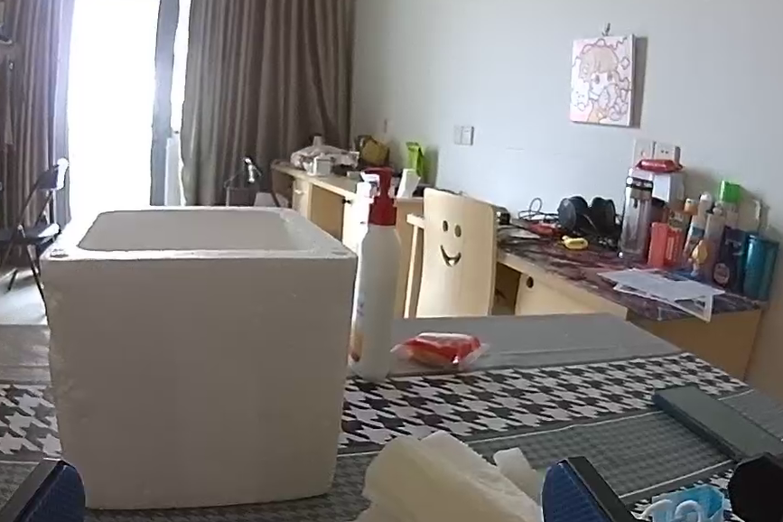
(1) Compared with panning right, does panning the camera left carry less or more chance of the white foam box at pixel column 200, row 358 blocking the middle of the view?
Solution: more
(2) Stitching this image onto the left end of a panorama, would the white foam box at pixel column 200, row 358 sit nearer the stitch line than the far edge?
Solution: no
